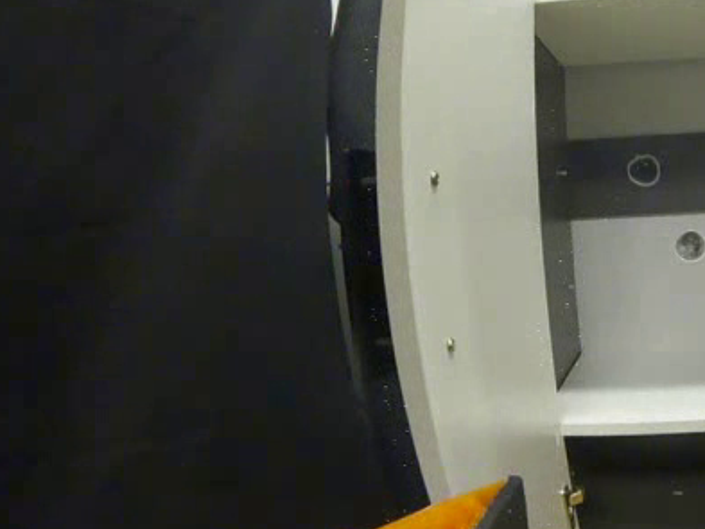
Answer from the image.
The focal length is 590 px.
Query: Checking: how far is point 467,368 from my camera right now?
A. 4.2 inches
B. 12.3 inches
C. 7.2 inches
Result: B
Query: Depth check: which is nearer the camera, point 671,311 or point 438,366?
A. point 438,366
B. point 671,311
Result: A
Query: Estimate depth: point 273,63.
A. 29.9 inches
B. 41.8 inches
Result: B
